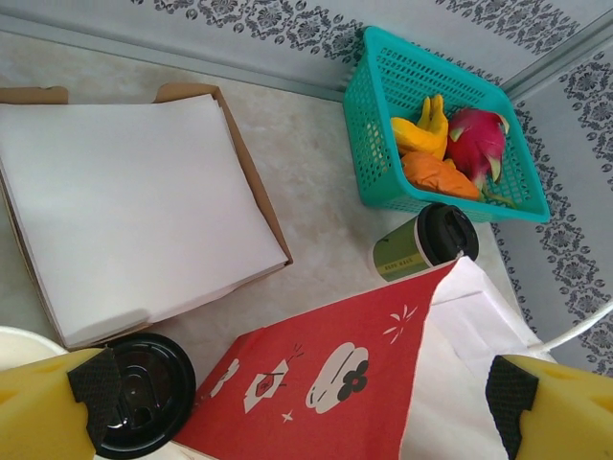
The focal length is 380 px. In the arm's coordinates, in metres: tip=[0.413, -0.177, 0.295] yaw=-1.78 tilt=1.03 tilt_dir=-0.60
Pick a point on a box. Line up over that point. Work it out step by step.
Box: at (170, 91)
Going straight down, the gripper lands at: (127, 398)
Offset right in the image ≈ -0.018 m, ignoring height (the point only appears right of the landing spot because of the viewpoint)
Offset up in the image ≈ 0.286 m
Image right, in the arm's axes = (cos(yaw), sin(yaw)) = (cos(-1.78), sin(-1.78)) = (-0.208, -0.978)
Image up, in the arm's axes = (-sin(yaw), cos(yaw)) = (0.978, -0.208)
Move = offset right × image right + offset up × image up = -0.018 × (-0.208, -0.978) + 0.286 × (0.978, -0.208) = (0.283, -0.042) m
Goal = tip + move = (0.413, -0.177) + (0.283, -0.042) = (0.696, -0.219) m
Length of the move = √(0.283² + (-0.042)²) = 0.286 m
Already lined up (within 0.02 m)? 0.286 ≥ 0.02, so no
